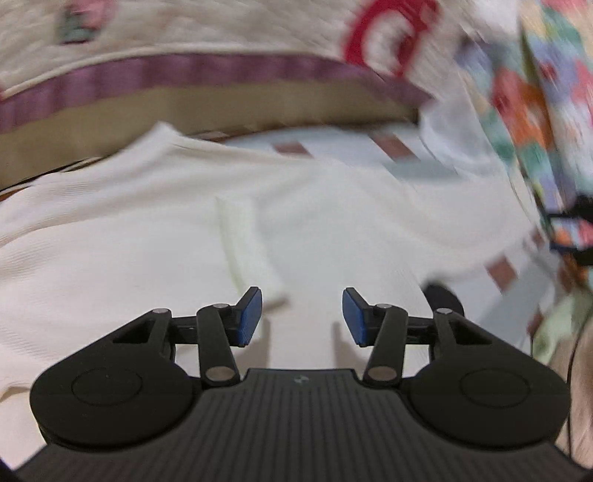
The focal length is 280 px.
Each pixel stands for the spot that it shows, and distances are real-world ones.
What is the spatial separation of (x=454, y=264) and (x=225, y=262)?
27.4 cm

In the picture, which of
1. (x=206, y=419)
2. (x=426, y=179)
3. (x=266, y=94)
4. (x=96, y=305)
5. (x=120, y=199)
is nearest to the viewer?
(x=206, y=419)

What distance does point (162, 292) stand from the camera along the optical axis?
19.4 cm

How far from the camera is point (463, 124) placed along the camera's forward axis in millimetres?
471

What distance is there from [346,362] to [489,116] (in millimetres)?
552

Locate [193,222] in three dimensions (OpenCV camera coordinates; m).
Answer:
(-0.104, -0.007, 0.258)

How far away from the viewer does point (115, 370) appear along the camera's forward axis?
0.05 metres

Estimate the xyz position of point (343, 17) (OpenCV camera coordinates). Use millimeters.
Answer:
(61, -294, 294)

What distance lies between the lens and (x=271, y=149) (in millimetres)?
379

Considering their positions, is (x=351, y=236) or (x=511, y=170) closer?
(x=351, y=236)

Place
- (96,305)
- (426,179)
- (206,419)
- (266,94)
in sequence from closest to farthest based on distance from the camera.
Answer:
(206,419), (96,305), (266,94), (426,179)

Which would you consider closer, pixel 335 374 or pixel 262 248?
pixel 335 374

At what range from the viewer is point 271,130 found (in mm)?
409

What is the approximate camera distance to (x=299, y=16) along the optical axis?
10.91 inches

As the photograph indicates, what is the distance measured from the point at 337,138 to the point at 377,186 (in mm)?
118

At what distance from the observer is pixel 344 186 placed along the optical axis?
0.36m

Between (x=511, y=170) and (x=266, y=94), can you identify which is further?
(x=511, y=170)

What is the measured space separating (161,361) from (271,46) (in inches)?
14.12

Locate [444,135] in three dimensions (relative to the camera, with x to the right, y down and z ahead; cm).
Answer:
(30.9, -20.0, 50.1)

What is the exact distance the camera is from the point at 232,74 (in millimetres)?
299

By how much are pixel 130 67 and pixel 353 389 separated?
351 mm

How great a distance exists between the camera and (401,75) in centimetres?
39.4

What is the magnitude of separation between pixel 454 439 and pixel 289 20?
394 mm
